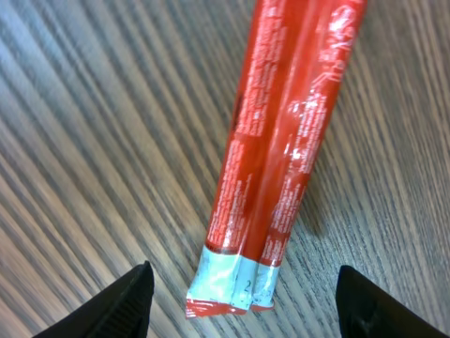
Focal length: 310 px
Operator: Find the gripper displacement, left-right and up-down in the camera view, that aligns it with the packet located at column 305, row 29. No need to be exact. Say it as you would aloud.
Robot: Two centimetres to the right, then seven centimetres up.
